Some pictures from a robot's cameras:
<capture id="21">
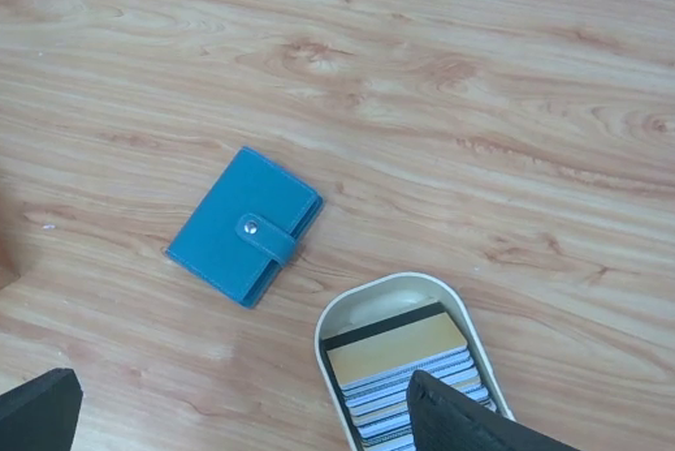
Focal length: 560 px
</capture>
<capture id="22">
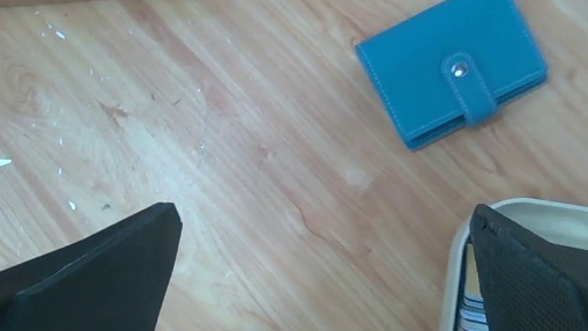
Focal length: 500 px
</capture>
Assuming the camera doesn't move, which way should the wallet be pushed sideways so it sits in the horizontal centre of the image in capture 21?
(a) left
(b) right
b
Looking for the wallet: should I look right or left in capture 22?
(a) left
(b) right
b
